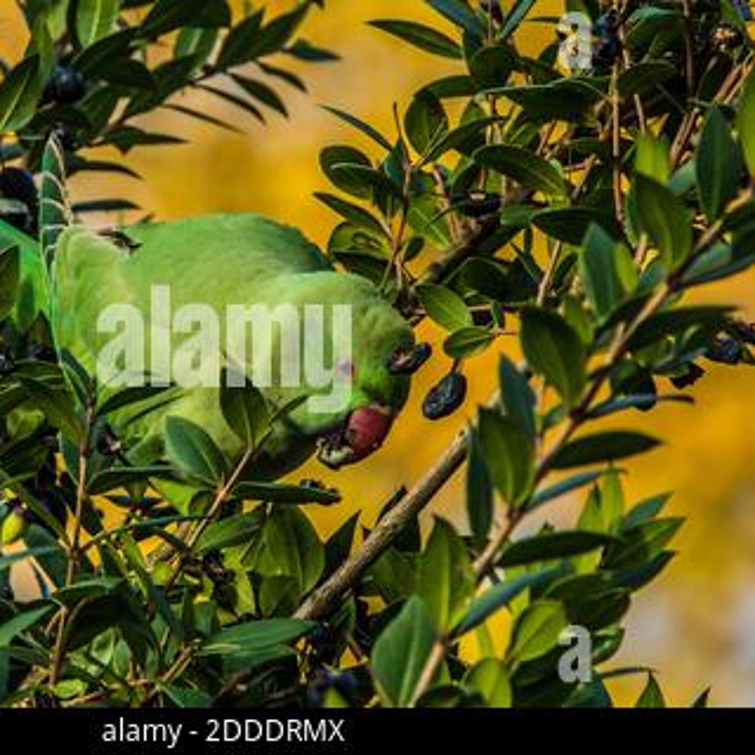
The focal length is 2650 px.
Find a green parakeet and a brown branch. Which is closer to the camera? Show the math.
Green parakeet: at (211, 291), depth ≈ 100.2 cm
Brown branch: at (385, 532), depth ≈ 72.2 cm
Depths: 72.2 < 100.2
Closer to the camera: brown branch
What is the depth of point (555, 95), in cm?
77.2
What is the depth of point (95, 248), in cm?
104.7
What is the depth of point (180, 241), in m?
1.029
